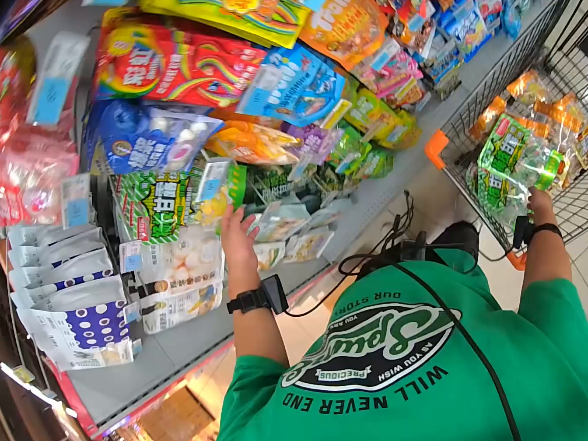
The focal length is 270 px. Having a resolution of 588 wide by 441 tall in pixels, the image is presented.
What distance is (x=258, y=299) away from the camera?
0.469m

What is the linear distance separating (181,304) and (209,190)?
1.590 feet

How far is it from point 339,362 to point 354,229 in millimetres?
1138

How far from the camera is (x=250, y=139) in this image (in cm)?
52.3

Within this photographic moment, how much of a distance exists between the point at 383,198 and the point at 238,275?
965 mm

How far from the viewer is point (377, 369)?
0.792ft

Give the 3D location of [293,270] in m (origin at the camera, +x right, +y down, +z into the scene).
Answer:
(-0.006, 0.245, 1.308)

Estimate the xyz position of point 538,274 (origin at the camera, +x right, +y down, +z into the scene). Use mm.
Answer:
(382, 77, 287)

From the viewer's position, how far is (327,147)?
800mm

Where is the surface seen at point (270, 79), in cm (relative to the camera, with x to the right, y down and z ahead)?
(-4.1, -19.9, 34.4)

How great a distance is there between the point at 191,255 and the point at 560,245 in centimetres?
83.3

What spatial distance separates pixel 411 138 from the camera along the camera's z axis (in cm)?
102.6

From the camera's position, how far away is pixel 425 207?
47.05 inches

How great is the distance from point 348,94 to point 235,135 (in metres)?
0.400

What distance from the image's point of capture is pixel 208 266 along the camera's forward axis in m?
0.725

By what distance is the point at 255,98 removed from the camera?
35.9cm

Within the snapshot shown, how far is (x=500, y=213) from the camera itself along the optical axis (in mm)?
619
